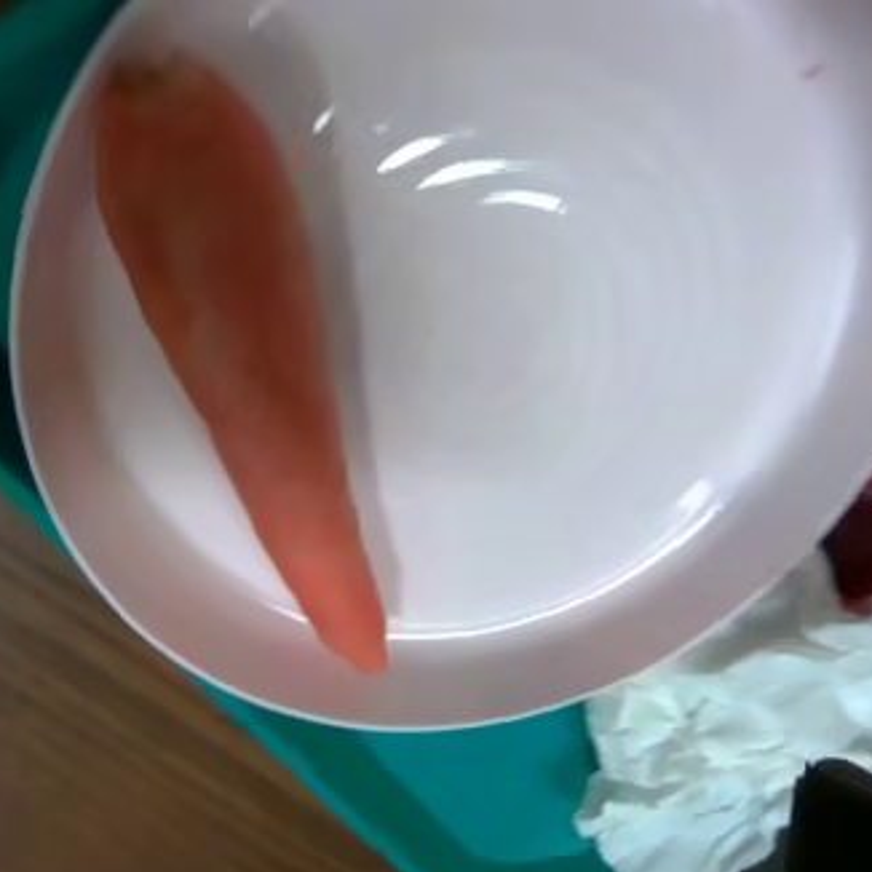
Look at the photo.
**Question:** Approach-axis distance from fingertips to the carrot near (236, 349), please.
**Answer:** around 6.9 centimetres

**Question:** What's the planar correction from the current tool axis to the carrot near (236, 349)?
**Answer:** left by 2.3 centimetres, up by 2.9 centimetres

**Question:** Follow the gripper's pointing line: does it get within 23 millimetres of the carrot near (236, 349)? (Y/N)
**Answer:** N

